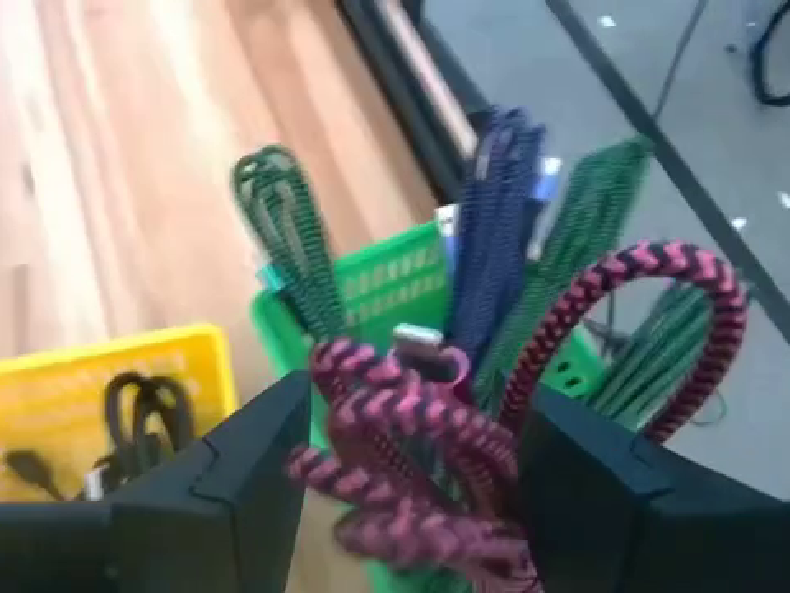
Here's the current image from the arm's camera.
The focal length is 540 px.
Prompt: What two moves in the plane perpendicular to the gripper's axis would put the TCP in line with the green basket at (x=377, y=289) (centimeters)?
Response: left: 0.1, down: 2.2

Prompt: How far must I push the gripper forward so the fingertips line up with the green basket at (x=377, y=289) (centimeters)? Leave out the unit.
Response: 12.5

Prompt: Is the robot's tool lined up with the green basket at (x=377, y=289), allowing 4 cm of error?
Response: Yes

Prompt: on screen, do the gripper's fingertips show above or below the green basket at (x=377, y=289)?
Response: Below

